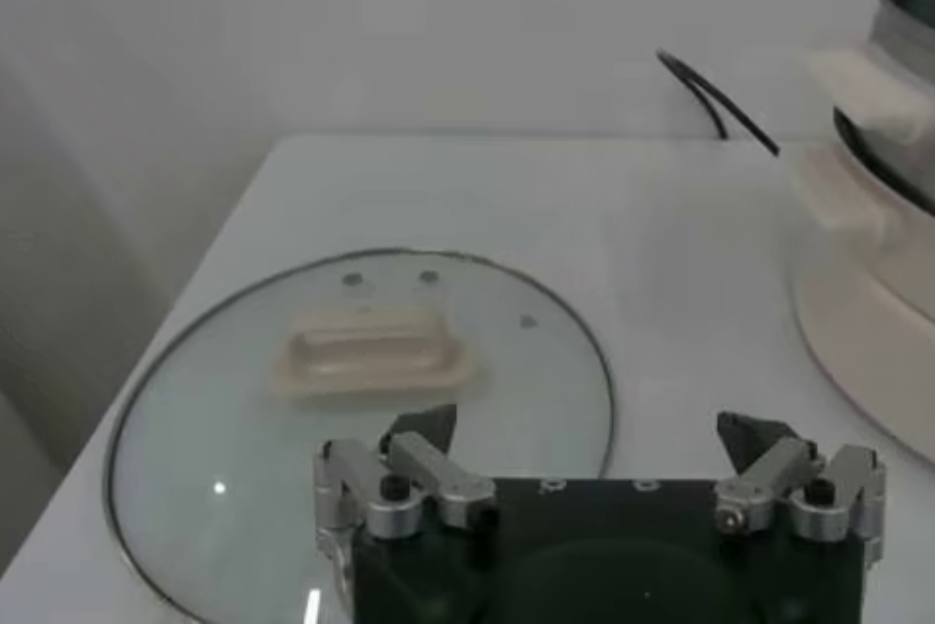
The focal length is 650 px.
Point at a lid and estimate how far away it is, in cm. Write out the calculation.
Position in the image: (218, 440)
Edge pixels: (124, 552), (561, 301)
Size in pixels = √((561 − 124)² + (552 − 301)²) = 504 px
Real size ≈ 28.1 cm
Distance from the camera = focal length × real size ÷ size in pixels = 650 × 28.1 ÷ 504 = 36.2 cm
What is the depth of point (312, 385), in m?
0.353
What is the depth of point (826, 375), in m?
0.424
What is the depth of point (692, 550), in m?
0.138
